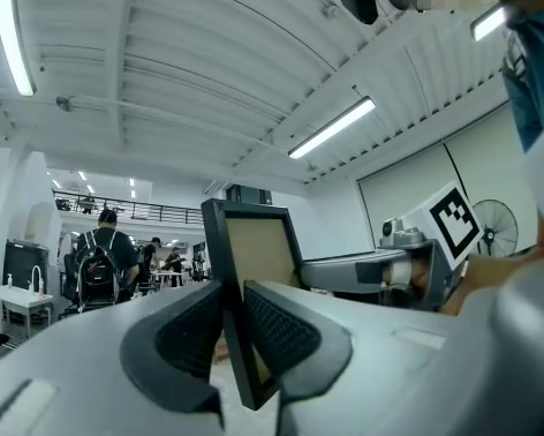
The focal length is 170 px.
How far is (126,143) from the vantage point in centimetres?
174.7

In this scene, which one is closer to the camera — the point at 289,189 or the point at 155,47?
the point at 155,47

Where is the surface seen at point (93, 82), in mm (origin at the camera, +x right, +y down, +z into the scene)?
(-1655, -1306, 819)

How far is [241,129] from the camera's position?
2088mm

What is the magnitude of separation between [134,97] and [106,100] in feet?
1.082

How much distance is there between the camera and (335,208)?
3776 millimetres

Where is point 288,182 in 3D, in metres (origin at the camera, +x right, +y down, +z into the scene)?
(0.384, -0.781, 3.868)

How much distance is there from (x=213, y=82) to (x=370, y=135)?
2.570 metres

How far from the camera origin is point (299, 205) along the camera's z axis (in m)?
4.462

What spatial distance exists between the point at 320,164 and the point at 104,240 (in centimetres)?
360.6

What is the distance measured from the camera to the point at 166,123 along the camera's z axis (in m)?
1.684

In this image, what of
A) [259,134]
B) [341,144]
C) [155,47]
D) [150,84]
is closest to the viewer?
[155,47]

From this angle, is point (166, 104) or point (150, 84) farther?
point (166, 104)

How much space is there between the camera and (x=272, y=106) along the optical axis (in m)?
1.799

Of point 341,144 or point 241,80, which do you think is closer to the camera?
point 241,80

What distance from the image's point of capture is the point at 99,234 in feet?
3.409

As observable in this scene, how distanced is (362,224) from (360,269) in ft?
11.883

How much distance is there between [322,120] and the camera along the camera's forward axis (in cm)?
213.9

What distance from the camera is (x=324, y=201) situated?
3.976 meters

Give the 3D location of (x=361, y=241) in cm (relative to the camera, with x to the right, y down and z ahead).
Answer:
(175.0, 47.4, 334.3)

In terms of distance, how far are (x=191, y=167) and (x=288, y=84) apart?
5.800 feet

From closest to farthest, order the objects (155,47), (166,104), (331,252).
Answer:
1. (155,47)
2. (166,104)
3. (331,252)

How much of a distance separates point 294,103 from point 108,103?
198.4 centimetres
